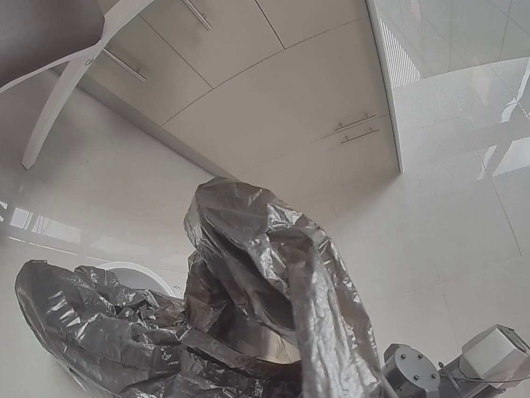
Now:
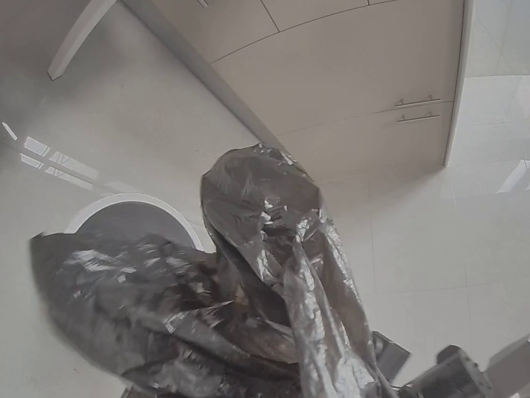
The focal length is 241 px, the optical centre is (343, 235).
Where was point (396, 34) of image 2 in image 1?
[317, 68]
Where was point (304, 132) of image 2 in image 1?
[260, 168]
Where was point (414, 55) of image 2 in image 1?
[339, 82]
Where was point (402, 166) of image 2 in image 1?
[360, 180]
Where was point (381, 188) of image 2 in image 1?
[345, 204]
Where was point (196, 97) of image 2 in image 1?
[156, 156]
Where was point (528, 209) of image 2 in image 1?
[488, 197]
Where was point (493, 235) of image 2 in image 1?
[457, 229]
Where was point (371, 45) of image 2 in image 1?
[297, 83]
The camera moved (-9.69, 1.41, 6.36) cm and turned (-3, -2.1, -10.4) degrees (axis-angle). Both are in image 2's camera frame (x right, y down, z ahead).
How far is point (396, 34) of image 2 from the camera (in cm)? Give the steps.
Same point in image 1: (317, 68)
Lens distortion: too large to triangulate
Depth ≈ 48.7 cm
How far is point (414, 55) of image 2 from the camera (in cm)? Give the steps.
Same point in image 1: (339, 82)
Lens distortion: too large to triangulate
Depth ≈ 54.6 cm
